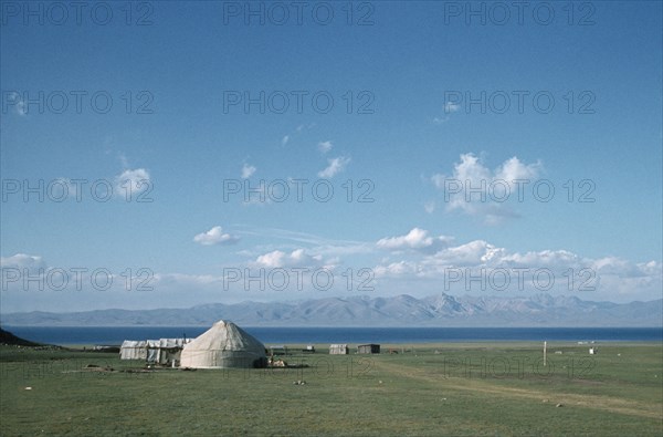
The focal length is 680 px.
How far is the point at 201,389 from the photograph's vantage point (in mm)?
31469

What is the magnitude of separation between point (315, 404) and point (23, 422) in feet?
33.3

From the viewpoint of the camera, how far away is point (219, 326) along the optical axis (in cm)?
5297

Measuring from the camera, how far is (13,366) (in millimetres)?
43188

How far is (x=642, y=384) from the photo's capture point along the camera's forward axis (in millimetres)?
35531

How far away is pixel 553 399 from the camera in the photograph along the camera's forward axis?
27.7 m

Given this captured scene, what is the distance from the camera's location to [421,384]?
34.8m

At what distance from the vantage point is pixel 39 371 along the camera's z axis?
4006 centimetres

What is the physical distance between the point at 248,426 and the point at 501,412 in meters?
9.04

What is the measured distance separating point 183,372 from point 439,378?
17.0 metres

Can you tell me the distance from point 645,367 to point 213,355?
31.4 m

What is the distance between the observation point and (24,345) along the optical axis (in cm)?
7369

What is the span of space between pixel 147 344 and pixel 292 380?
33287 millimetres

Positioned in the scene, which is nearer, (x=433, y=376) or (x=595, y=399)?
(x=595, y=399)

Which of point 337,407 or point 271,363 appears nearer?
point 337,407

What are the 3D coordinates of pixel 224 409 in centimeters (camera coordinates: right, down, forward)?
(-372, 666, 2377)

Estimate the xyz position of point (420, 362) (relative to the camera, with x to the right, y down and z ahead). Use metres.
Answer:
(7.54, 12.17, 57.78)

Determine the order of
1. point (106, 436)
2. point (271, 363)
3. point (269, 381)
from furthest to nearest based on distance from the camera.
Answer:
point (271, 363) → point (269, 381) → point (106, 436)

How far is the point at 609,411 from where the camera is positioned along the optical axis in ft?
79.4

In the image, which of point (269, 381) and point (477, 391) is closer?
point (477, 391)

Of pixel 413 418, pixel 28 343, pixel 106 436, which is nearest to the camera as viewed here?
pixel 106 436

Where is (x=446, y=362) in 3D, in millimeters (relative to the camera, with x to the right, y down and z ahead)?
(9735, 12111, 57500)

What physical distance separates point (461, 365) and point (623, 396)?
24.0 m
